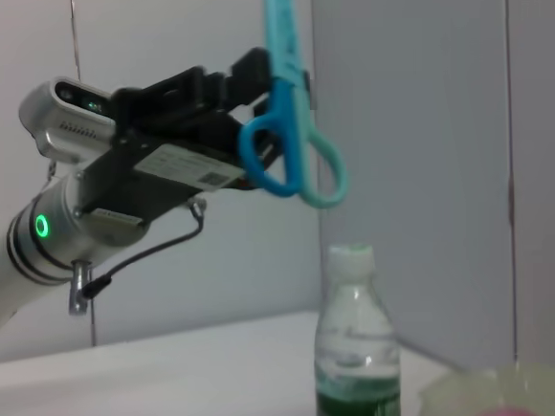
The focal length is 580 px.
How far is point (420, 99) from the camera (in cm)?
69.4
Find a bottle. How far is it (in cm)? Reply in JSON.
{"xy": [355, 339], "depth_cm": 39.0}
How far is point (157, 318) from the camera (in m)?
0.854
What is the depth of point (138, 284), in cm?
84.0
